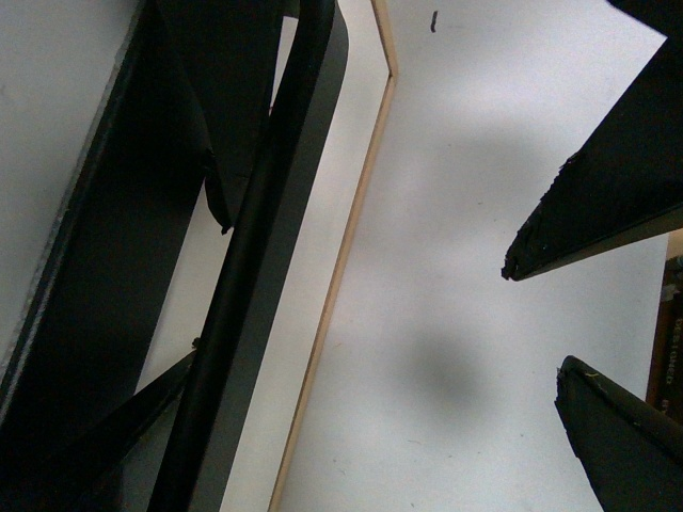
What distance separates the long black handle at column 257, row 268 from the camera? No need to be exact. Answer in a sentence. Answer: In this image, the depth of the long black handle at column 257, row 268 is roughly 7 centimeters.
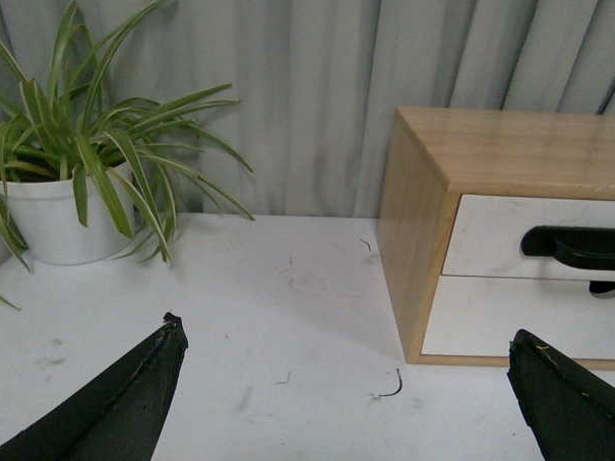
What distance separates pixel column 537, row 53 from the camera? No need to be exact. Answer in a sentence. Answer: In this image, the depth of pixel column 537, row 53 is roughly 53 centimeters.
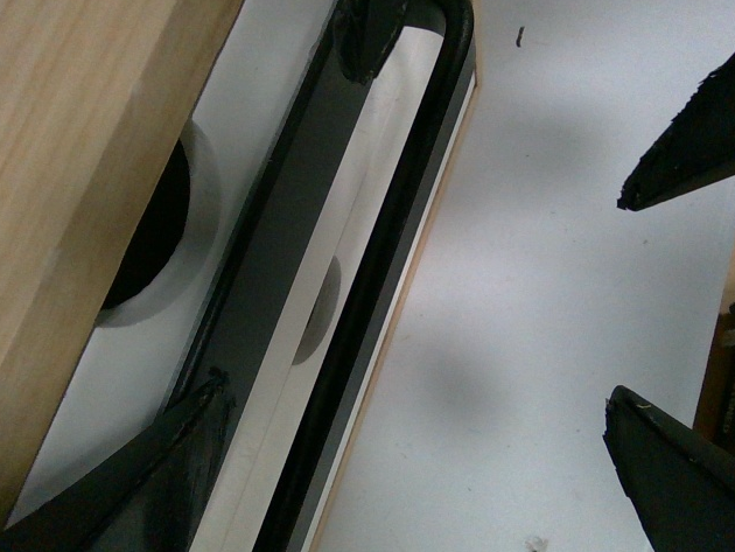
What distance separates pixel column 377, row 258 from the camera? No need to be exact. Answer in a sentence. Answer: In this image, the depth of pixel column 377, row 258 is roughly 12 centimeters.
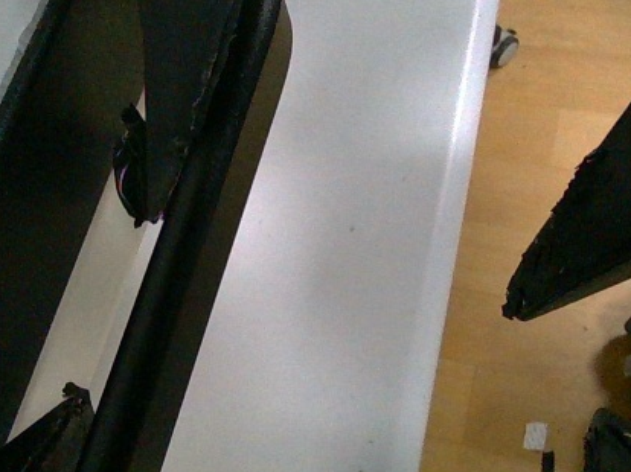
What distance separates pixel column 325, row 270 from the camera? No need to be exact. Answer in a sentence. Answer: In this image, the depth of pixel column 325, row 270 is roughly 25 centimeters.
